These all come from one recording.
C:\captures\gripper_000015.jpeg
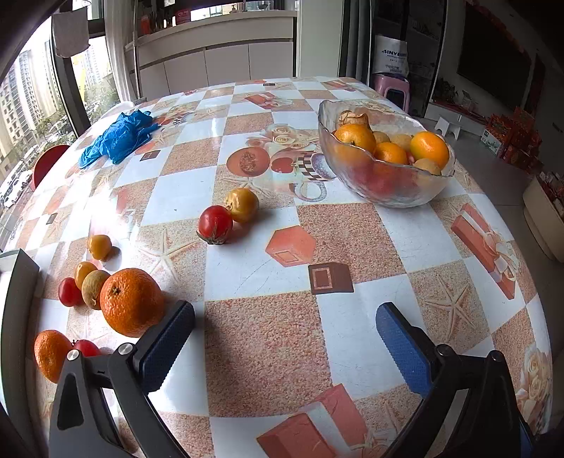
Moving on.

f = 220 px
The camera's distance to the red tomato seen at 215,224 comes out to 128 mm.
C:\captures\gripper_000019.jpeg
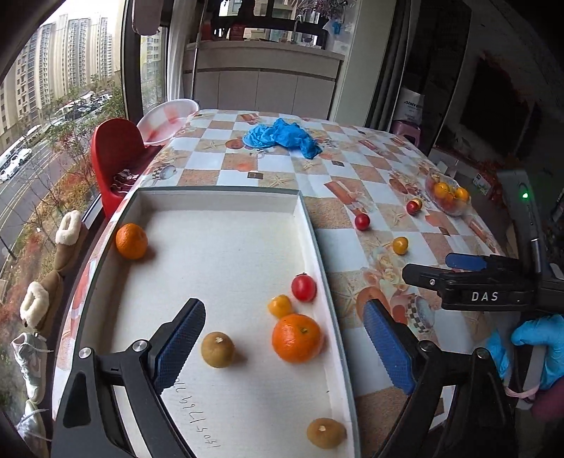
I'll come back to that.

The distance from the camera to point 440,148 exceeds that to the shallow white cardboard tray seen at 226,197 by 1667 mm.
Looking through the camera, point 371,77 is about 1158 mm away.
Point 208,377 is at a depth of 136 mm.
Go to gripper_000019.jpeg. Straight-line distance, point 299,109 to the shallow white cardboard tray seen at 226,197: 1562 mm.
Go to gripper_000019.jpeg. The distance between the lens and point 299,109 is 1466 mm.
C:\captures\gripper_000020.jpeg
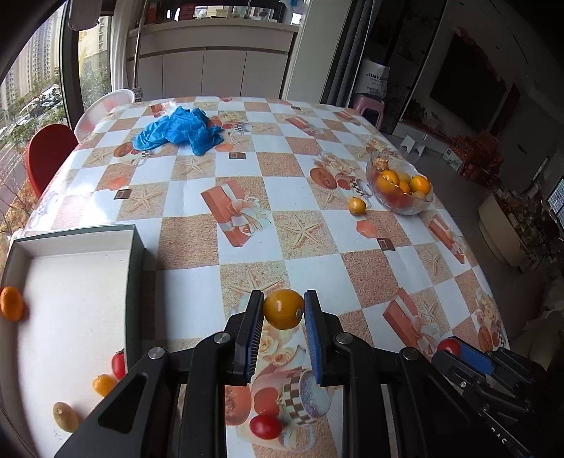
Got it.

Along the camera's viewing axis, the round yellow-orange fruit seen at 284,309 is 113 mm out.
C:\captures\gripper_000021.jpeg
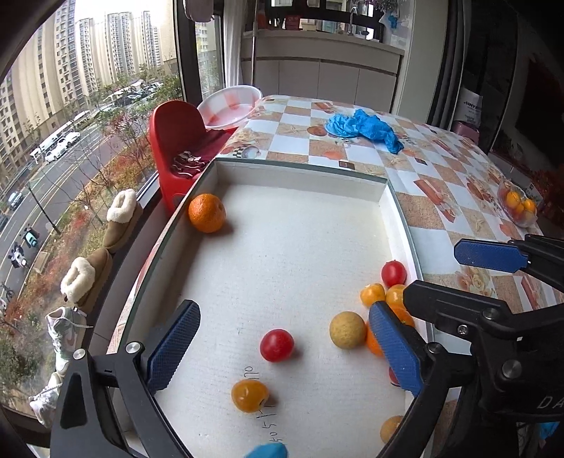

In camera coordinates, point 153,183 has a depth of 886 mm.
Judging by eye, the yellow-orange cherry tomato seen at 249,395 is 102 mm from the camera.
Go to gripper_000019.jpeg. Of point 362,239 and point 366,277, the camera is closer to point 366,277.
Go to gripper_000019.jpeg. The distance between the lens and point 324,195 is 325 mm.
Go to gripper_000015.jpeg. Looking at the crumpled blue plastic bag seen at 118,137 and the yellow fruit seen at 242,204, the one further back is the crumpled blue plastic bag.
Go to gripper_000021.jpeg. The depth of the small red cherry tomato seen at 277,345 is 126 mm.
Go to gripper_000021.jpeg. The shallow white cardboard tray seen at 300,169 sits 232 mm from the camera.
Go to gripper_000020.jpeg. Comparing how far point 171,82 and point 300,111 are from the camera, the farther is point 171,82.
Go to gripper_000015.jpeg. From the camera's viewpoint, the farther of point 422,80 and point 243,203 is point 422,80.
